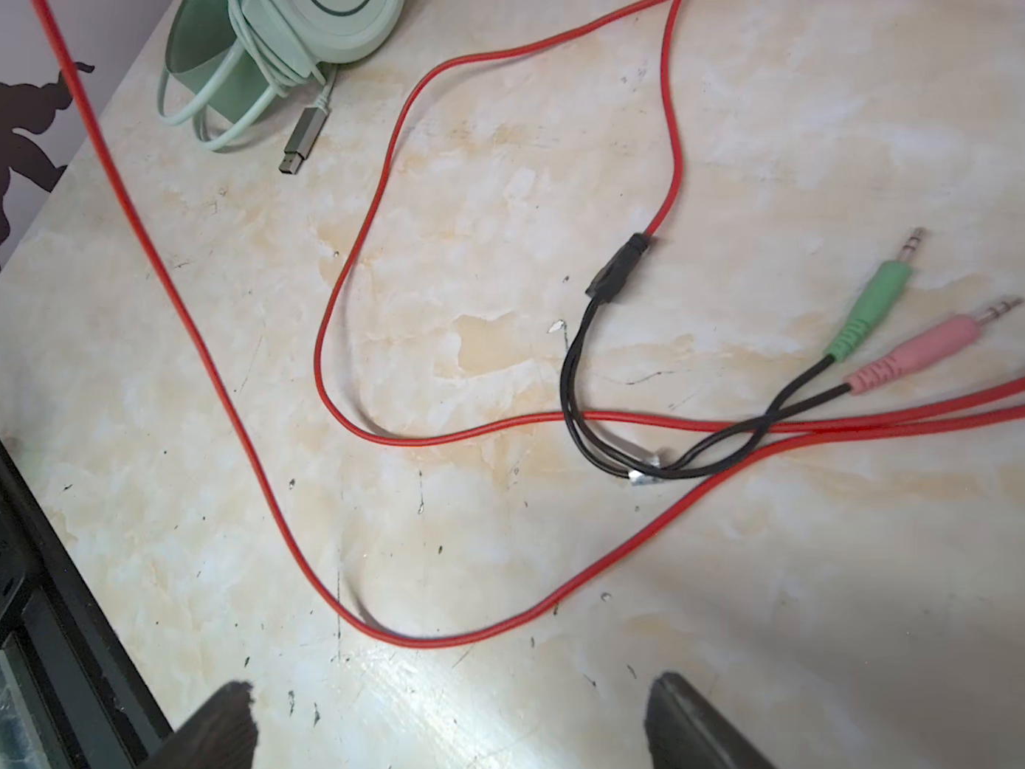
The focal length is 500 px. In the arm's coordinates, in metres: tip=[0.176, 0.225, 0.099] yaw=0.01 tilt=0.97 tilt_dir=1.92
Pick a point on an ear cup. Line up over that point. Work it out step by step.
Ear cup: pixel (344, 29)
Going straight down, the gripper lands at: (559, 682)
Gap right in the picture ≈ -0.088 m
Gap up in the picture ≈ 0.337 m
Picture right, in the arm's axes = (cos(yaw), sin(yaw)) = (cos(0.01), sin(0.01)) = (1.000, 0.010)
Picture up, in the arm's axes = (-sin(yaw), cos(yaw)) = (-0.010, 1.000)
Move = gap right × picture right + gap up × picture up = -0.088 × (1.000, 0.010) + 0.337 × (-0.010, 1.000) = (-0.091, 0.336) m
Goal = tip + move = (0.176, 0.225) + (-0.091, 0.336) = (0.085, 0.561) m
Length of the move = √((-0.091)² + 0.336²) = 0.348 m
Already lined up (within 0.02 m)? 0.348 ≥ 0.02, so no
